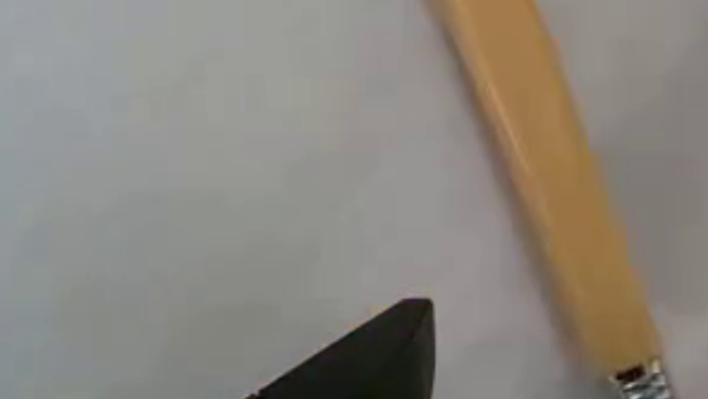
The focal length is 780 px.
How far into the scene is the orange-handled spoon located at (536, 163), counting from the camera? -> 0.133 m
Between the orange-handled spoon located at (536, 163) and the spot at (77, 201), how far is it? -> 0.081 m
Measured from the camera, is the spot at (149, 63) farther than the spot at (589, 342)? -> yes
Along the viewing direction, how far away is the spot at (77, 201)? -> 0.149 m
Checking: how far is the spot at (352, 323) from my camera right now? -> 0.142 m
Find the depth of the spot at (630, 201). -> 0.149 m
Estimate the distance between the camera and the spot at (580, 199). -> 0.130 m
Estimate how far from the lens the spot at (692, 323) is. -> 0.141 m
